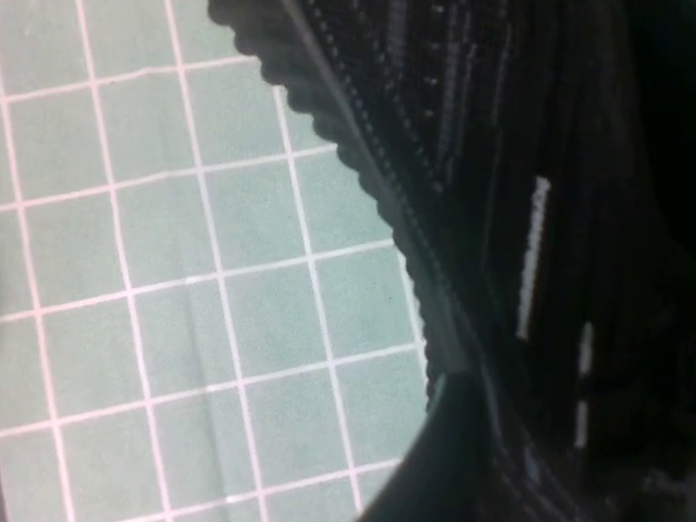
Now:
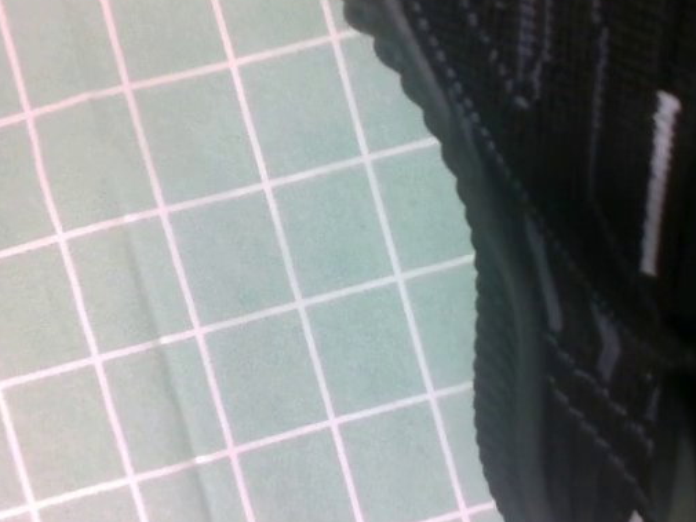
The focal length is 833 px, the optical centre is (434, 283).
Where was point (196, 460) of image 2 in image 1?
[227, 500]
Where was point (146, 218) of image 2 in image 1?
[205, 280]
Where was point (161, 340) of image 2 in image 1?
[207, 388]
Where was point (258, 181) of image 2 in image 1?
[303, 254]
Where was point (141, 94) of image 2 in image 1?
[211, 176]
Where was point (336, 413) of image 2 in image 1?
[356, 464]
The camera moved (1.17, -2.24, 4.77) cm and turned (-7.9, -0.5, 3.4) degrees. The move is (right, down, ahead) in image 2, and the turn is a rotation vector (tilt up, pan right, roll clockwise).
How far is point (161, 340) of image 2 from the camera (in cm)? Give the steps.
Same point in image 1: (207, 388)
Lens distortion: small
With the camera's turn undone = (207, 388) rotated by (7.9, 0.5, -3.4) degrees = (220, 285)
Parallax in x = 220 − 161 = 59 px
Pixels from centre = 220 − 434 = -214 px
Depth = (focal length × move right − pixels from centre × move ahead) / parallax = (833 × 1.17 − (-214) × 4.77) / 59 = (974.61 − (-1020.78)) / 59 = 1995.39 / 59 = 33.8 cm
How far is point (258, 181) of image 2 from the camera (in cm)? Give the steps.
Same point in image 1: (303, 254)
Lens distortion: small
With the camera's turn undone = (303, 254) rotated by (7.9, 0.5, -3.4) degrees = (304, 146)
Parallax in x = 304 − 258 = 46 px
Pixels from centre = 304 − 434 = -130 px
Depth = (focal length × move right − pixels from centre × move ahead) / parallax = (833 × 1.17 − (-130) × 4.77) / 46 = (974.61 − (-620.1)) / 46 = 1594.71 / 46 = 34.7 cm
